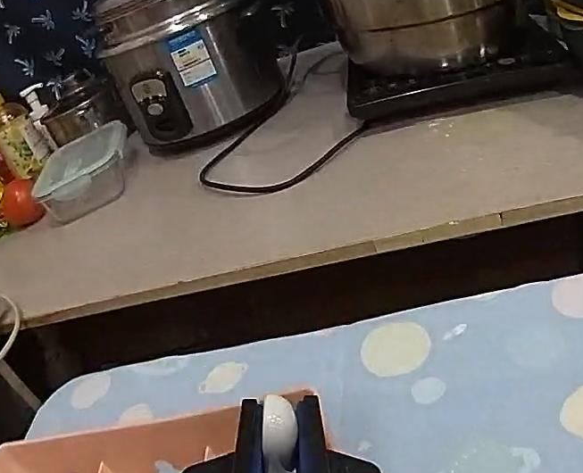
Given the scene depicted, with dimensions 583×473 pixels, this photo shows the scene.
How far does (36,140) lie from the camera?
0.95m

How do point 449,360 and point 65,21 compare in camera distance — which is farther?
point 65,21

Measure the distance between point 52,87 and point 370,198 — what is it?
2.906 ft

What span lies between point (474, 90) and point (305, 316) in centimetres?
32.4

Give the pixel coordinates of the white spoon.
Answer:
(279,441)

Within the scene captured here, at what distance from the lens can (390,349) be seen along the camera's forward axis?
41.4 cm

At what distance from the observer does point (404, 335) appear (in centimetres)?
42.0

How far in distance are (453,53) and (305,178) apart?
228mm

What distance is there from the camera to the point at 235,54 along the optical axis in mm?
746

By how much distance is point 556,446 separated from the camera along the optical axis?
29.3 cm

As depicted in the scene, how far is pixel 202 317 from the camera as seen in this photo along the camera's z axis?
646 mm

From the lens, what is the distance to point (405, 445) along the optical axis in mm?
337

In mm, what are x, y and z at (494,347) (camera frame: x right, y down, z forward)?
(148, 79, 378)

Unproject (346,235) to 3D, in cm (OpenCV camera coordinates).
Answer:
(5.0, -0.1, 50.2)

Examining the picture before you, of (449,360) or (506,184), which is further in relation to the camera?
(506,184)

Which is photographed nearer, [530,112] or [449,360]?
[449,360]

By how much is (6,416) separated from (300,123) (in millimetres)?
585

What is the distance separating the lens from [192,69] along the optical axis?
723 millimetres
